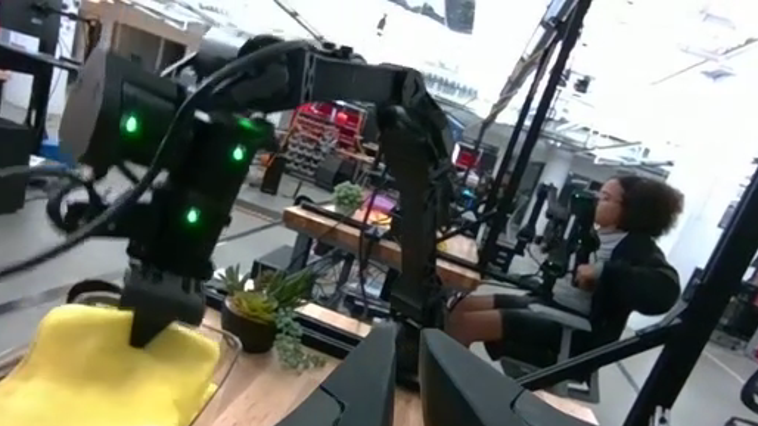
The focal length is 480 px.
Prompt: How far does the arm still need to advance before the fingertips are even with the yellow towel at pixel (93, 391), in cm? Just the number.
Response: 23.9

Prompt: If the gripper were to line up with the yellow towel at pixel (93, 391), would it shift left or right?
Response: left

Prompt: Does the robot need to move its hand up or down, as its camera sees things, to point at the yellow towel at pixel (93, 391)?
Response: down

